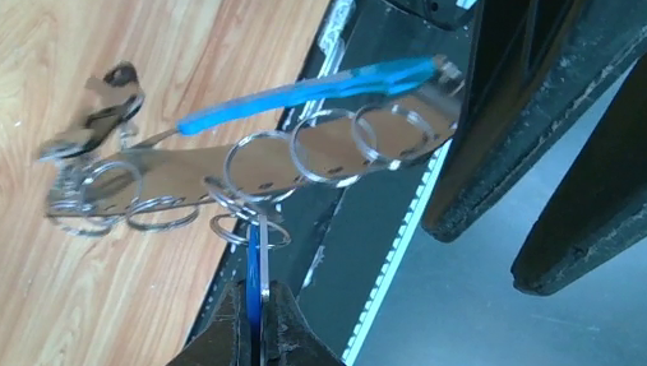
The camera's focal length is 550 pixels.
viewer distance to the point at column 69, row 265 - 361 millimeters
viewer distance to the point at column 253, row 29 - 386 millimeters
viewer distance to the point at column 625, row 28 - 99 millimeters
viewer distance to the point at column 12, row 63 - 338 millimeters
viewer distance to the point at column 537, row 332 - 488 millimeters
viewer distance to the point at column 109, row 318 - 374 millimeters
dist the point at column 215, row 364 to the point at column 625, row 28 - 88 millimeters
